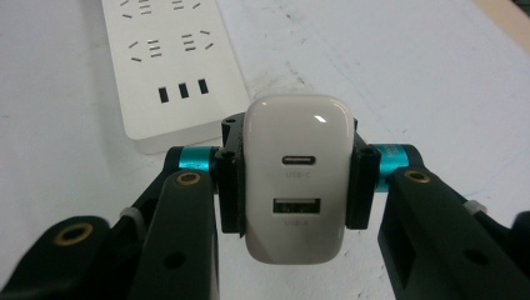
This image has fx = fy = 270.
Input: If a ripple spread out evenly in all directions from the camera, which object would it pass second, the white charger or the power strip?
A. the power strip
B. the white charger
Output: A. the power strip
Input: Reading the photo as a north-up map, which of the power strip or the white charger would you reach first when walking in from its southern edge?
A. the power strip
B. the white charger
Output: B. the white charger
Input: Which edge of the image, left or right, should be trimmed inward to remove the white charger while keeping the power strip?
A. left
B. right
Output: B. right
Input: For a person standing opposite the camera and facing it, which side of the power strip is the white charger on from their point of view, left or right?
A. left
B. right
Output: A. left
